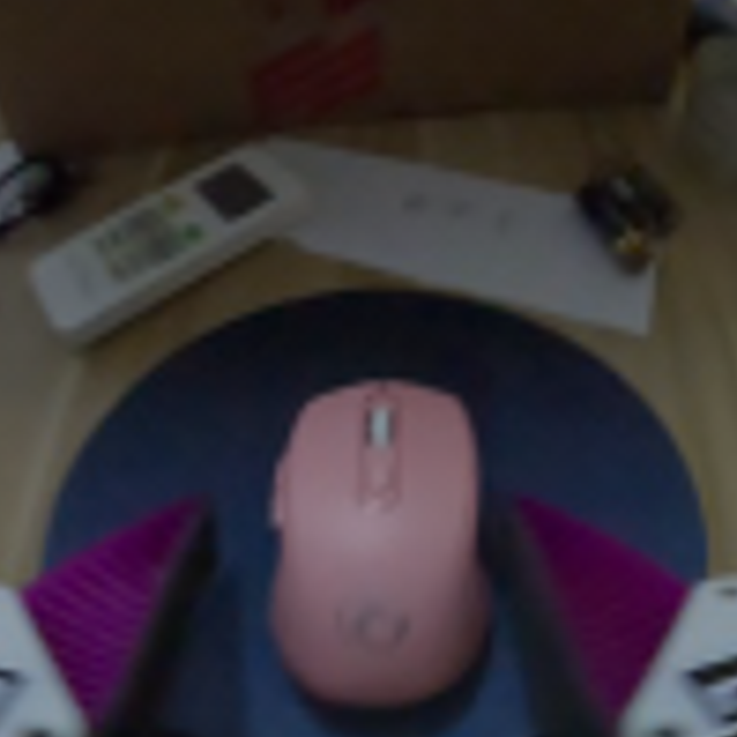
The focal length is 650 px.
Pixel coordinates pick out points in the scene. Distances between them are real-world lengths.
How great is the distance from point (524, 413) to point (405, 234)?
109mm

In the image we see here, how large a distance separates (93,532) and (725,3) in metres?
0.526

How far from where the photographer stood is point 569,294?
0.900ft

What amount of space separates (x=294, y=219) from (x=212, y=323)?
6.8 cm

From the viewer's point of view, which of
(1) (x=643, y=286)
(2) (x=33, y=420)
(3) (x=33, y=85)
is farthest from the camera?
(3) (x=33, y=85)

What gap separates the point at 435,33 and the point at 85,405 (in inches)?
9.84

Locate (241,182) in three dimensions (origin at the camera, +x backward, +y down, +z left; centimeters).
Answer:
(-30.2, -8.9, 6.1)

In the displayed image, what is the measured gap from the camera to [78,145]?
344 mm

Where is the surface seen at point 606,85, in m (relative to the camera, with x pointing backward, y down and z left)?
(-0.344, -0.163, -0.145)

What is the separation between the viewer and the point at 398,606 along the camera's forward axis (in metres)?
0.166

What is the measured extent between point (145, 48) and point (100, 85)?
0.037 m

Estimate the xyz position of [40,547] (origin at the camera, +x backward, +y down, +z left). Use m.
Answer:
(-0.215, 0.072, 0.120)

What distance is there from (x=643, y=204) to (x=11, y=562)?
31.6 centimetres

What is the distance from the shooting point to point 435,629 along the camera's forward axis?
0.166 meters

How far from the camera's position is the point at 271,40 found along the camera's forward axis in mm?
301

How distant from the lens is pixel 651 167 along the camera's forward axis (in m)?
0.322

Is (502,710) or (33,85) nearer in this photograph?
(502,710)

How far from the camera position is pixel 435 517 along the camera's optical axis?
18.2 centimetres

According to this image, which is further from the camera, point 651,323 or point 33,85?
point 33,85

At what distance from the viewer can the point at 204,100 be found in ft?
1.077

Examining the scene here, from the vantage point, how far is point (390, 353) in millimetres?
255

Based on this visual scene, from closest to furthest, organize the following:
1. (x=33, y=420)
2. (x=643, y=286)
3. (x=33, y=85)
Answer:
1. (x=33, y=420)
2. (x=643, y=286)
3. (x=33, y=85)

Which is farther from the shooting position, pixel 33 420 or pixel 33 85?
pixel 33 85
